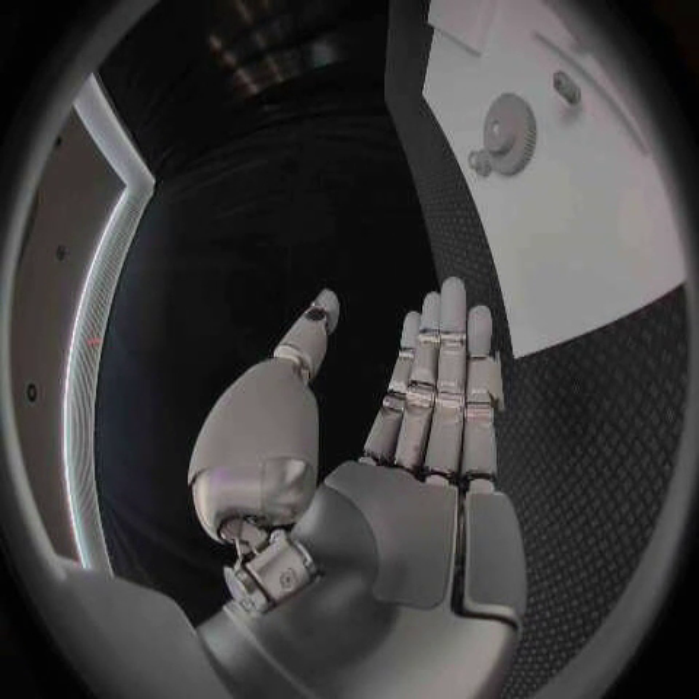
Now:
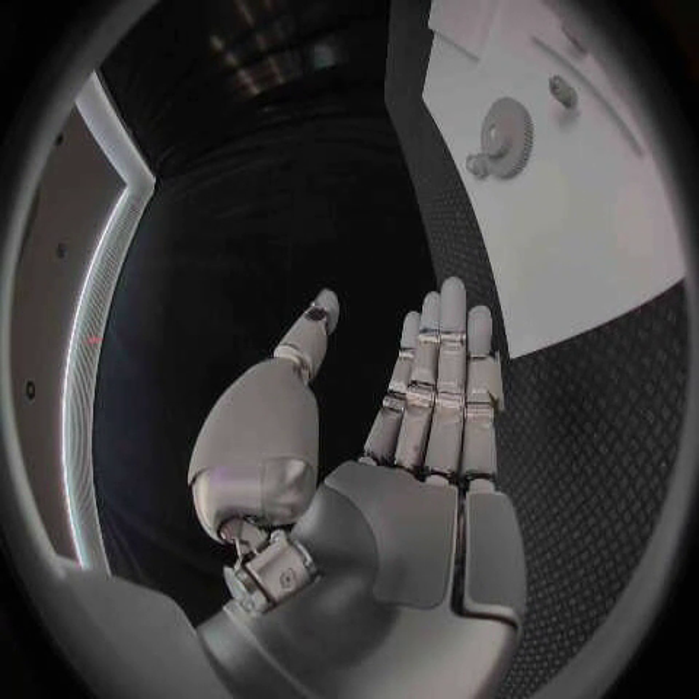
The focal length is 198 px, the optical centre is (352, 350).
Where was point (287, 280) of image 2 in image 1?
[287, 279]
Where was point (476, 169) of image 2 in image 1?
[479, 166]
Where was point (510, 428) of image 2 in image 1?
[513, 428]
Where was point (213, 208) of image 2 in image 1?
[212, 208]
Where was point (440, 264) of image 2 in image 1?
[441, 262]
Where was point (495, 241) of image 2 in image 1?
[498, 238]
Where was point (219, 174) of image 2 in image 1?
[218, 173]
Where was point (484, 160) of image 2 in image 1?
[486, 157]
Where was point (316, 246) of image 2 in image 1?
[316, 245]
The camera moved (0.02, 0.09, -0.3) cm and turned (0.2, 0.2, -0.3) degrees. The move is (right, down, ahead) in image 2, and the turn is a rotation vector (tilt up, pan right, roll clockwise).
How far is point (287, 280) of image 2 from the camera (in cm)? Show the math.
Match in image 1: (287, 279)
Lens distortion: too large to triangulate
Depth ≈ 61.6 cm
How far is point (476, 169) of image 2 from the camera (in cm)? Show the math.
Match in image 1: (479, 166)
Lens distortion: too large to triangulate
Depth ≈ 13.5 cm
